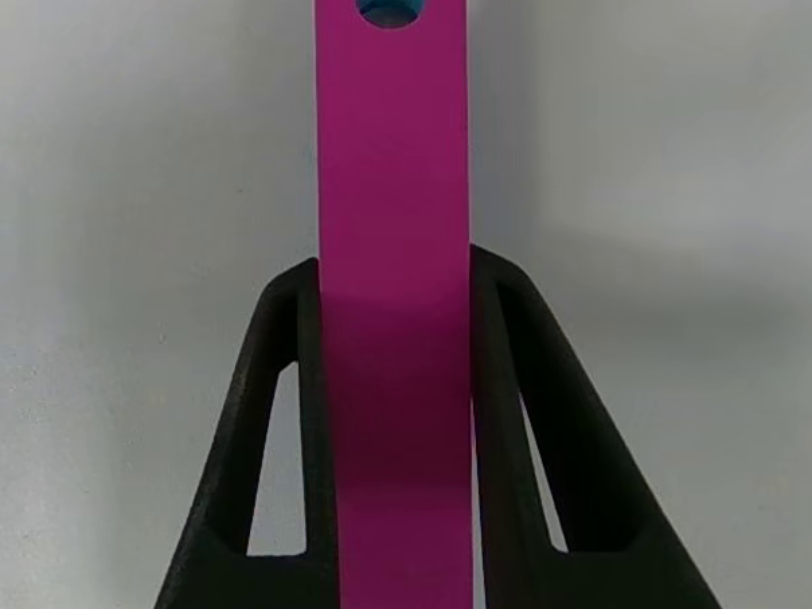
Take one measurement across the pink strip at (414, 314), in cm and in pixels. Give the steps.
True span ≈ 1.9 cm
Edges: (322, 316), (469, 313)
Apparent span = √((469 − 322)² + (316 − 313)²) = 147 px
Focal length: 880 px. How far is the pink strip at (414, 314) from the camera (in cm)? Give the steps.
Distance = focal length × true span / apparent span = 880 × 1.9 / 147 = 11.4 cm
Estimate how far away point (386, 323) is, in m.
0.116
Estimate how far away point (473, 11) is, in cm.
12.6
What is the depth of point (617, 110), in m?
0.126
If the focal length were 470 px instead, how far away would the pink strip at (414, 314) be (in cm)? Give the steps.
Distance = focal length × true span / apparent span = 470 × 1.9 / 147 = 6.1 cm
